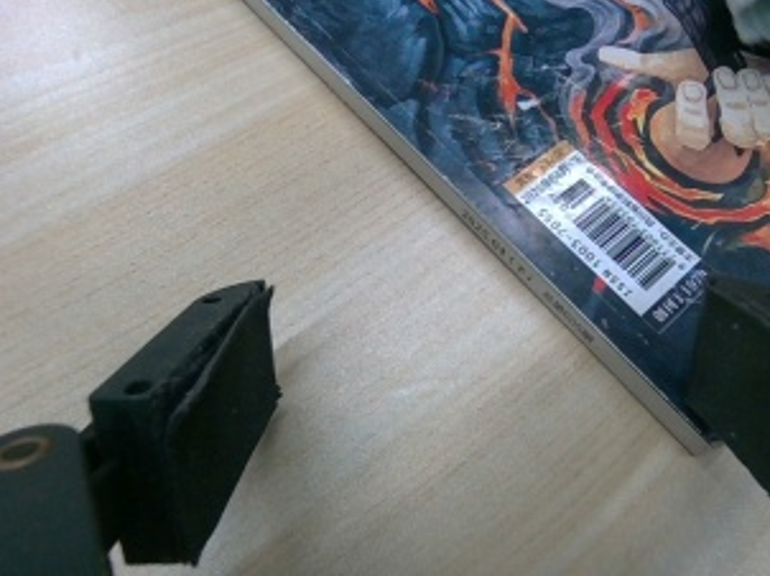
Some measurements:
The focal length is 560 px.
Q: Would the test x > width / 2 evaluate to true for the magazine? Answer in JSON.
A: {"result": "yes"}
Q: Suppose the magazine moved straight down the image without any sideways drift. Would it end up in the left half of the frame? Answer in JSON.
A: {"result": "no"}
